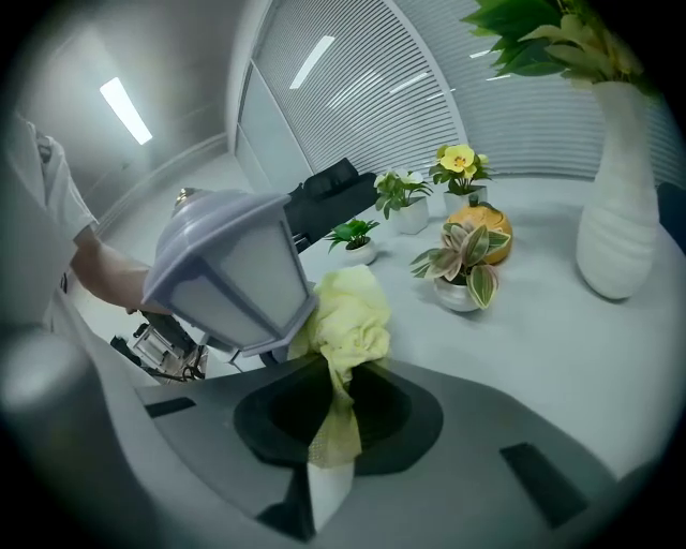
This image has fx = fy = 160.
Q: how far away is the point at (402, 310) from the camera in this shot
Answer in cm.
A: I'd say 19.2 cm.
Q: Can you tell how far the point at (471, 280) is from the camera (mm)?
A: 106 mm or so.
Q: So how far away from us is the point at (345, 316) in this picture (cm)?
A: Looks like 10.2 cm.
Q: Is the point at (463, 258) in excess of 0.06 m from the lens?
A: Yes
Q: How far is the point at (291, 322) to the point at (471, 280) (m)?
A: Roughly 0.132 m.
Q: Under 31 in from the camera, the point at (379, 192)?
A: Yes
